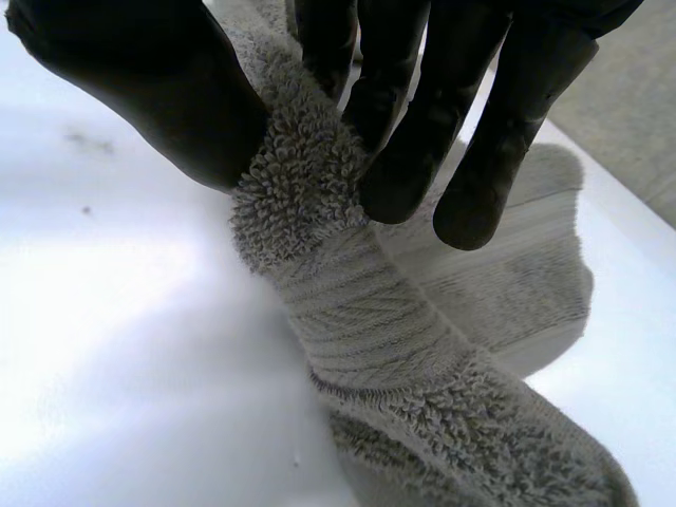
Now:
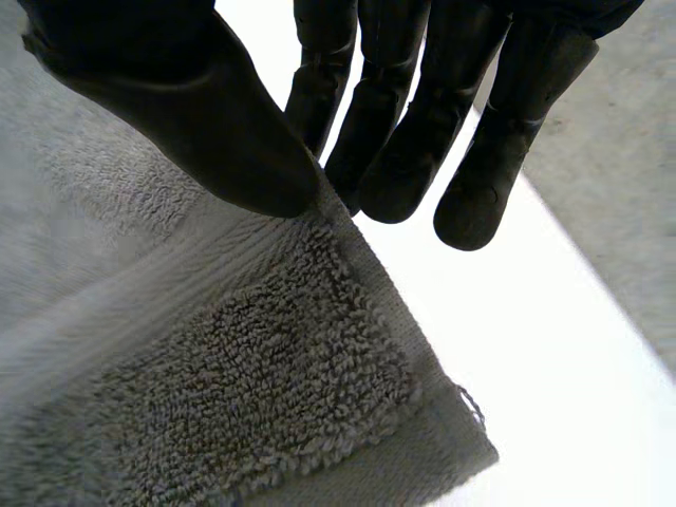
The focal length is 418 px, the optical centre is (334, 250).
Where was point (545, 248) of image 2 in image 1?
out of view
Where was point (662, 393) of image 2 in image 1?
out of view
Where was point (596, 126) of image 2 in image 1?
out of view
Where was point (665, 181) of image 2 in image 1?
out of view
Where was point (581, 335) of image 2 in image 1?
out of view
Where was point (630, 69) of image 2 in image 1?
out of view
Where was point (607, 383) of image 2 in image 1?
out of view
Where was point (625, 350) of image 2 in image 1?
out of view
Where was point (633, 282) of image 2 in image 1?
out of view
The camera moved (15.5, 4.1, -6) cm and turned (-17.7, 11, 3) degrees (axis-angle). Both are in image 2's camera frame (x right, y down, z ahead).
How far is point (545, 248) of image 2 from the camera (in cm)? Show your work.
In image 1: out of view, so can't triangulate
Depth ≈ 55.1 cm
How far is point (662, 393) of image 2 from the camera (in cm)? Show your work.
In image 1: out of view, so can't triangulate
Depth ≈ 52.2 cm
